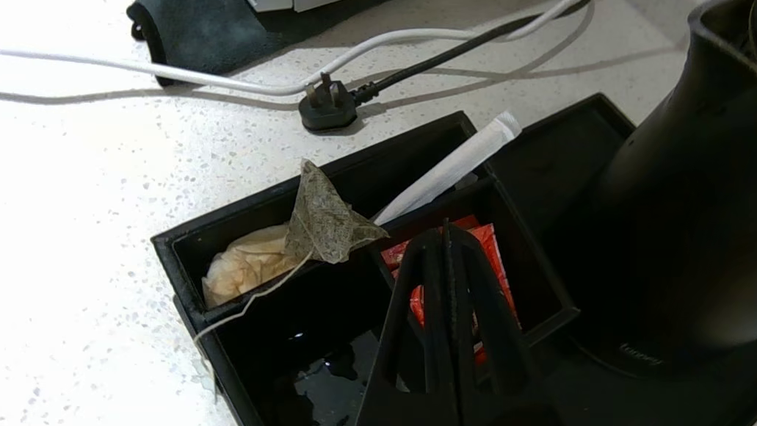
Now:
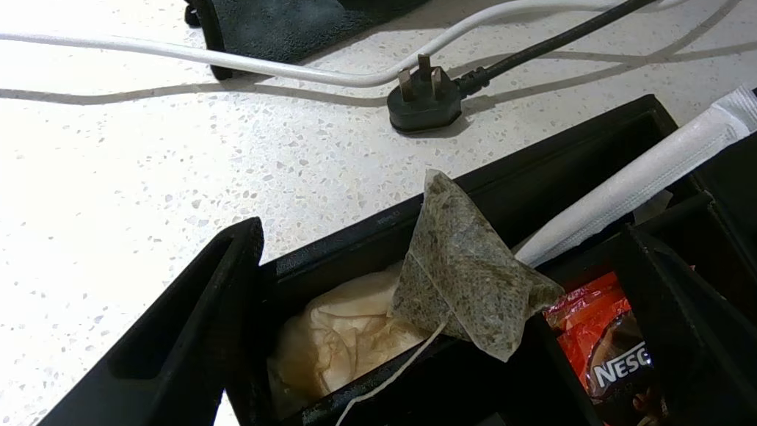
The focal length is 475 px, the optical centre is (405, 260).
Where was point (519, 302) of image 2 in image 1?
[346, 233]
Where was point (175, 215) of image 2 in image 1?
[129, 194]
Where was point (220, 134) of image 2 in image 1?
[164, 130]
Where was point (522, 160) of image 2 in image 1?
[371, 153]
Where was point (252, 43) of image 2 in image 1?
[190, 58]
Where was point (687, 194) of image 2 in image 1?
[483, 176]
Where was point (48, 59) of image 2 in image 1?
[13, 66]
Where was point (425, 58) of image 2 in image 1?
[326, 75]
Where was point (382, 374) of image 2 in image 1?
[273, 282]
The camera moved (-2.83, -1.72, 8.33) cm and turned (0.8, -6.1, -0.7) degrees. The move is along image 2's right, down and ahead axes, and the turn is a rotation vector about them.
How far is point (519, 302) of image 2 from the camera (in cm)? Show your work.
Match in image 1: (346, 233)
Lens distortion: small
Without the rotation = (346, 233) rotated by (-0.8, 6.1, 0.7) degrees = (397, 239)
Parallax in x = 397 - 519 = -122 px
Pixels from centre = 397 - 405 = -8 px
Depth = (focal length * move right - pixels from centre * move ahead) / parallax = (475 * (-2.83) - (-8) * 8.33) / (-122) = (-1344.25 - (-66.64)) / (-122) = -1277.61 / (-122) = 10.5 cm
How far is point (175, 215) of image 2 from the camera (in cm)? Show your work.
Match in image 1: (129, 194)
Lens distortion: small
Without the rotation = (129, 194) rotated by (-0.8, 6.1, 0.7) degrees = (194, 201)
Parallax in x = 194 - 175 = 19 px
Pixels from centre = 194 - 405 = -211 px
Depth = (focal length * move right - pixels from centre * move ahead) / parallax = (475 * (-2.83) - (-211) * 8.33) / 19 = (-1344.25 - (-1757.63)) / 19 = 413.38 / 19 = 21.8 cm
